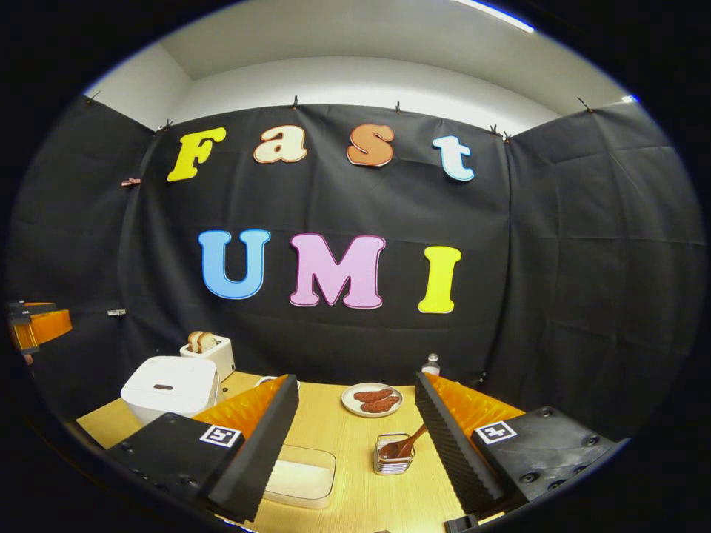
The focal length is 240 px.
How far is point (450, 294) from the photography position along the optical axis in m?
0.916

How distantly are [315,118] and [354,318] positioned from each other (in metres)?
1.034

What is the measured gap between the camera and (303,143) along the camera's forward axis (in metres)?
0.895

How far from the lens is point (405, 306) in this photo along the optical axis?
2.958 ft

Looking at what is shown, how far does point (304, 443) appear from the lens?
427 millimetres

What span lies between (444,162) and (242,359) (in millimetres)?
1321

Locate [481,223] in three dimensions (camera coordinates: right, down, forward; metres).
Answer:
(0.557, -0.220, 0.933)

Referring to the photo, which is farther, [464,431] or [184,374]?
[184,374]

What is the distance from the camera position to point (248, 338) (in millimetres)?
866

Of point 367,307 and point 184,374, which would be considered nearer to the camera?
point 184,374

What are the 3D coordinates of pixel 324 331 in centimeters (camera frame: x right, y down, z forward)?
(-12.2, 28.4, 88.5)

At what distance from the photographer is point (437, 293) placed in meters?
0.909

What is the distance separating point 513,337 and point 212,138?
1718mm

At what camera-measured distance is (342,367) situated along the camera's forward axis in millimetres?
882

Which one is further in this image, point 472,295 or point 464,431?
point 472,295

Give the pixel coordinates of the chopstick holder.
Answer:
(392, 465)

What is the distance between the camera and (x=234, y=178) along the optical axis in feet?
2.800

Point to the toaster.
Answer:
(215,354)

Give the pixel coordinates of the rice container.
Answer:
[301, 476]

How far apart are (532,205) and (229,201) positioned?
1304 mm

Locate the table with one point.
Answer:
(354, 489)
